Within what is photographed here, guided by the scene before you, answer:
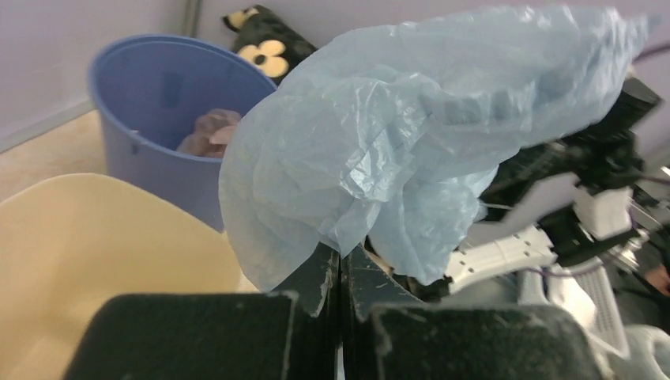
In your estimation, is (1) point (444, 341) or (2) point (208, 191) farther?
(2) point (208, 191)

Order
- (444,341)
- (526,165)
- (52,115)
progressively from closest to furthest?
(444,341)
(526,165)
(52,115)

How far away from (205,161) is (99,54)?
190mm

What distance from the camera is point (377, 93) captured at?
11.3 cm

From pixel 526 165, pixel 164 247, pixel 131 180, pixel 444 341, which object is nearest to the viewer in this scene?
pixel 444 341

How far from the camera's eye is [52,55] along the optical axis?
0.582 m

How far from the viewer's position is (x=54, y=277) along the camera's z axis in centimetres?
39.7

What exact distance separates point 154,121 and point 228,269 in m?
0.361

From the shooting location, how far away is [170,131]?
60.5cm

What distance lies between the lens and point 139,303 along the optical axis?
3.3cm

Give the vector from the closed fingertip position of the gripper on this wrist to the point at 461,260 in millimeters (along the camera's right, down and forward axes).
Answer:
(223, 111, 480)

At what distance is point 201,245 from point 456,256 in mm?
458

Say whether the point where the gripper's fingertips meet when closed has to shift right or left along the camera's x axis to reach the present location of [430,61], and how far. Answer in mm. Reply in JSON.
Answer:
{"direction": "right", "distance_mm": 31}

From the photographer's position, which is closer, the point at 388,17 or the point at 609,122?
the point at 609,122

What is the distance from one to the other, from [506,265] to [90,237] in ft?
2.074

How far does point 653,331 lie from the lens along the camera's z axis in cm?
136.5

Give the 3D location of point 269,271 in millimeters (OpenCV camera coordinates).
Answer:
(-28, 32, 133)

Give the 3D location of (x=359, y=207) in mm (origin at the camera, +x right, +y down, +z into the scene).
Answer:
(6, 5, 106)

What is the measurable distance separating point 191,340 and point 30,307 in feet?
1.699

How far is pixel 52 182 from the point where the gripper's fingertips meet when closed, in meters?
0.306

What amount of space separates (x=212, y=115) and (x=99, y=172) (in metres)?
0.236

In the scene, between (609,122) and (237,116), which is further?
(237,116)

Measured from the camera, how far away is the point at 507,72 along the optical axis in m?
0.113

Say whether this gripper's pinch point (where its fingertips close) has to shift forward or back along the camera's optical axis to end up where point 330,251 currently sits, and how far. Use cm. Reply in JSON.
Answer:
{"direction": "back", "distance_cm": 3.7}

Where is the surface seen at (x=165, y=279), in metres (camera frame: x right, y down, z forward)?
(-0.224, 0.114, 0.433)

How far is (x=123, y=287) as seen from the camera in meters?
0.475

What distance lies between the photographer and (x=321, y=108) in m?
0.117
